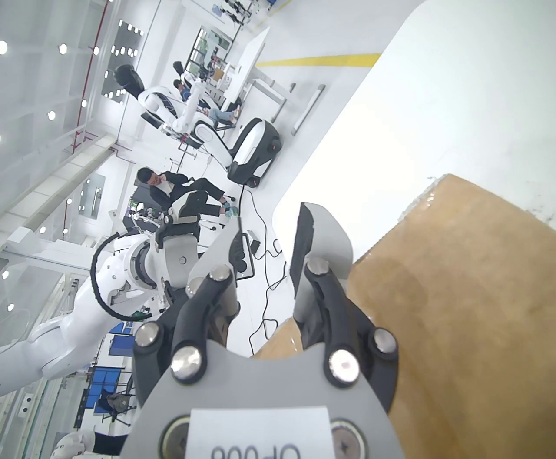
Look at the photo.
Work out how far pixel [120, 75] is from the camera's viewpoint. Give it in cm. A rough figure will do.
about 154 cm
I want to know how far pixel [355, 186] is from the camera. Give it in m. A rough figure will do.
about 0.37 m
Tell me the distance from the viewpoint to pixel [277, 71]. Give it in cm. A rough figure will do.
about 290 cm
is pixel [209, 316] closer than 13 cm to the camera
yep
